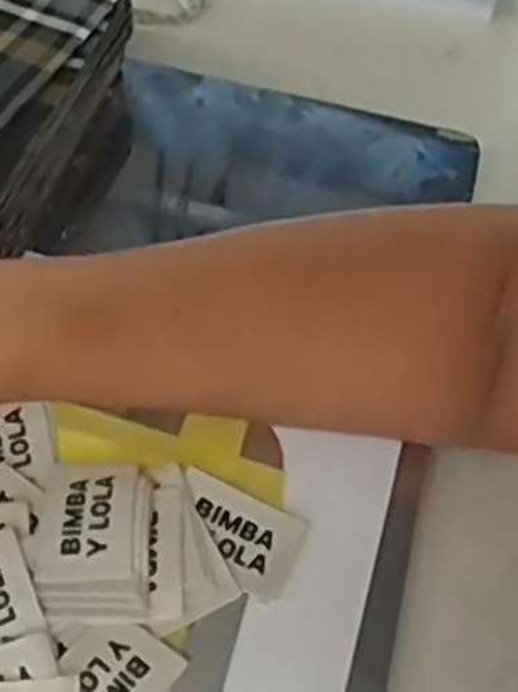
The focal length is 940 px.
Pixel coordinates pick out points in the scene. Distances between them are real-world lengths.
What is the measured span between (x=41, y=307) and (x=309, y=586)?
0.138 metres

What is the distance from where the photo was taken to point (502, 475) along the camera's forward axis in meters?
0.387

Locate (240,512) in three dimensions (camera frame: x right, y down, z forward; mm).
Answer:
(-7, 62, 351)

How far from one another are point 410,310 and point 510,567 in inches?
4.60

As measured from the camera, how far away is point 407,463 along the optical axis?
37.6cm

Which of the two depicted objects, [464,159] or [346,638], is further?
[464,159]

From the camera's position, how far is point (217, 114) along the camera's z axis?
466 mm

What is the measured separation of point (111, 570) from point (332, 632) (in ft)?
0.265

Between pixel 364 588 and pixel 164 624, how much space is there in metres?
0.073

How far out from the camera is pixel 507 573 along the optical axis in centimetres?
37.1

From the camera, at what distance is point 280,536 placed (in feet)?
1.147

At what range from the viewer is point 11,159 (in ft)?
1.212

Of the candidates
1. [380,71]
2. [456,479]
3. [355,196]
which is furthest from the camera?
[380,71]

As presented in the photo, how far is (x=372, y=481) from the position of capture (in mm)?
363

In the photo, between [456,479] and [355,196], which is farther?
[355,196]

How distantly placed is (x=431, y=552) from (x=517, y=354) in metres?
0.090

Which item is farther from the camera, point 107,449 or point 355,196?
point 355,196

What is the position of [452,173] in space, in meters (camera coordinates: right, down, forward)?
(0.092, -0.083, 0.464)

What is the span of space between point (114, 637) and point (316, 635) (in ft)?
0.233

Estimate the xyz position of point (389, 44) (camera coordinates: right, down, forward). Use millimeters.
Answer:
(71, -166, 526)

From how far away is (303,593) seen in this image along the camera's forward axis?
0.340 meters

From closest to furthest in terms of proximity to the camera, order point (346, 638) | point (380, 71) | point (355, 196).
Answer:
point (346, 638) < point (355, 196) < point (380, 71)

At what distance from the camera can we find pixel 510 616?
363 millimetres
